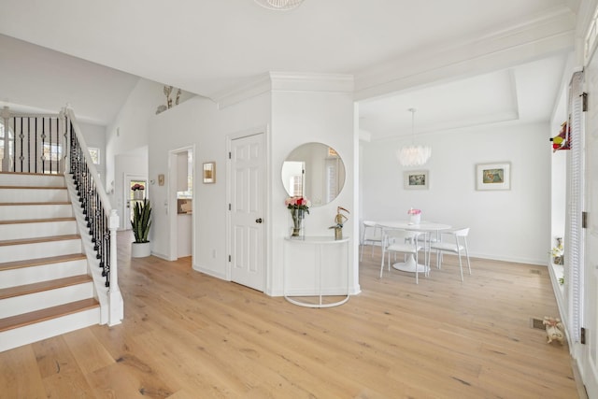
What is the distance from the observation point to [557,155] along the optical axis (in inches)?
171

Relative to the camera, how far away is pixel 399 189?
629 centimetres

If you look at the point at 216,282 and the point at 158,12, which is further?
the point at 216,282

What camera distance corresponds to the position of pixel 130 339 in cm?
234

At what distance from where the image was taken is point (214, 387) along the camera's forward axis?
5.86 ft

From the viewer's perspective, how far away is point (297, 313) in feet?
9.50

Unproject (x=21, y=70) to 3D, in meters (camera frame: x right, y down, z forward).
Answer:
(-6.03, -2.80, 6.27)

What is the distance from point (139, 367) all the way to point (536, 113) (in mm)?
5743

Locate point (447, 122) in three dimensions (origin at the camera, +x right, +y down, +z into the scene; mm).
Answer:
(2745, -1420, 5363)

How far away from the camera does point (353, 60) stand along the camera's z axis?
301 cm

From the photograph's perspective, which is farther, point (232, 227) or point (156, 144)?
point (156, 144)

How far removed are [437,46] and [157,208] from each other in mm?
5089

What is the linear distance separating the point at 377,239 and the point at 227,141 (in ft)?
11.5

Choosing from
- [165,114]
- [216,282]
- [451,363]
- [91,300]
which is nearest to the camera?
[451,363]

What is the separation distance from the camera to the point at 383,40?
2.65m

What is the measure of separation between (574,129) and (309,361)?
8.31 ft

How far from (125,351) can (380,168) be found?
5706 mm

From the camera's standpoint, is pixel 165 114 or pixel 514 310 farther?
pixel 165 114

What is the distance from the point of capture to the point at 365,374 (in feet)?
6.30

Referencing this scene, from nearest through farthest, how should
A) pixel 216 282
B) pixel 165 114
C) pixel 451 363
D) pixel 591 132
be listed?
pixel 591 132 → pixel 451 363 → pixel 216 282 → pixel 165 114

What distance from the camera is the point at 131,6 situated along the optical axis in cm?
220

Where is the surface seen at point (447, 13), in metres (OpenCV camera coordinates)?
(1.15, -1.44, 2.25)

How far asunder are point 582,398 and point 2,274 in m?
4.30
